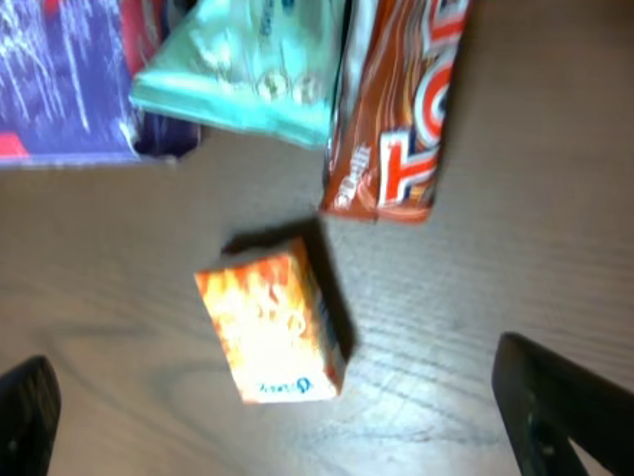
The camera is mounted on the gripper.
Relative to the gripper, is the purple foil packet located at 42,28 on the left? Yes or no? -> Yes
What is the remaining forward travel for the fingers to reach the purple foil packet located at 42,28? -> Approximately 121mm
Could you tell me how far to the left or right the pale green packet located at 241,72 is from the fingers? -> Left by 8mm
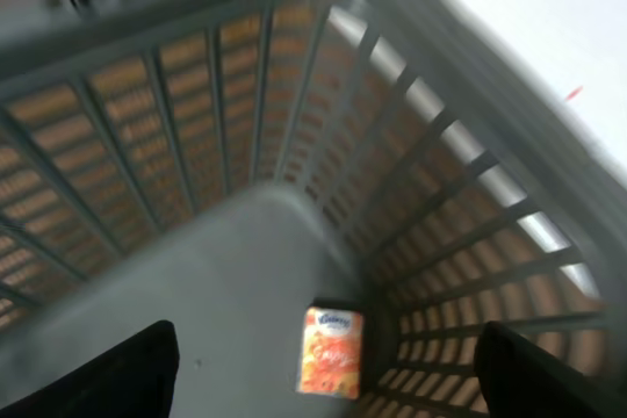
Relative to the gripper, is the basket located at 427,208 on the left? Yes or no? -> No
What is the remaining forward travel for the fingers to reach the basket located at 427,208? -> Approximately 183mm
